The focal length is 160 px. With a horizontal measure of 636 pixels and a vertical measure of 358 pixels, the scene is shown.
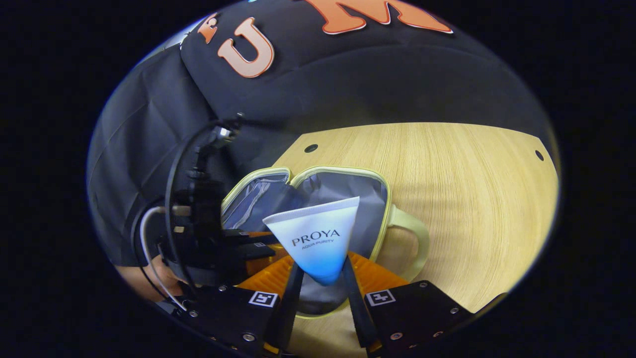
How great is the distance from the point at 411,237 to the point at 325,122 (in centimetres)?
48.3

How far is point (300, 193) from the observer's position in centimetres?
32.2

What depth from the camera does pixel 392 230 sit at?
229 millimetres

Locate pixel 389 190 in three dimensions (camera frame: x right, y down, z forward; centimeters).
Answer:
(10.0, 1.1, 21.3)

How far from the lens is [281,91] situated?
44.3 centimetres

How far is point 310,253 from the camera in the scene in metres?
0.103

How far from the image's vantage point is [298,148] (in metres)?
0.587

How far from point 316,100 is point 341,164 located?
255mm

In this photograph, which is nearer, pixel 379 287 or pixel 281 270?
pixel 379 287

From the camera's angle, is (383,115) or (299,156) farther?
(299,156)

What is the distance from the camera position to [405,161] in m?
0.325

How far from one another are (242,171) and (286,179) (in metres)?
0.479

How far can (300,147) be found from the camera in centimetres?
58.1

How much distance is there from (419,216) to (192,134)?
84.8 centimetres

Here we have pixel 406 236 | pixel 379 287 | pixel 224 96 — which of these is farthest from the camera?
pixel 224 96

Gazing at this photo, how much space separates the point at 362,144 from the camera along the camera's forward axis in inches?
17.28

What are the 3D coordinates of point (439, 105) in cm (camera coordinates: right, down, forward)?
(32.9, -24.2, 29.2)

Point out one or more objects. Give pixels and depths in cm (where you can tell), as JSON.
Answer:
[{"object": "open suitcase", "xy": [383, 199]}, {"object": "wooden table", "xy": [472, 199]}, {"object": "white-to-blue tube", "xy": [318, 234], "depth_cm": 10.0}]
